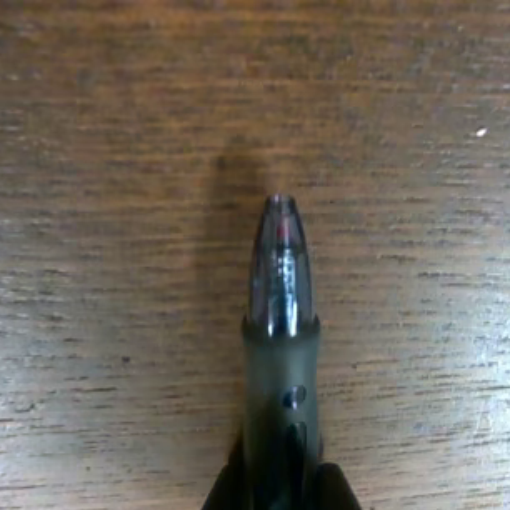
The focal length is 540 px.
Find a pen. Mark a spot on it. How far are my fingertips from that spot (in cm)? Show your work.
Where the fingertips would meet: at (287, 492), depth ≈ 9.5 cm
Pen: at (280, 325), depth ≈ 7.8 cm
Forward = object depth − fingertip depth = 7.8 − 9.5 = -1.7 cm
Right of the fingertips ≈ -0.1 cm
Down from the fingertips ≈ -3.0 cm
Distance = √(forward² + right² + down²) = √((-1.7)² + (-0.1)² + (-3.0)²) = 3.4 cm
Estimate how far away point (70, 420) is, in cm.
9.1
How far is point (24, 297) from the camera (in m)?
0.08
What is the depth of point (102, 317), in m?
0.08
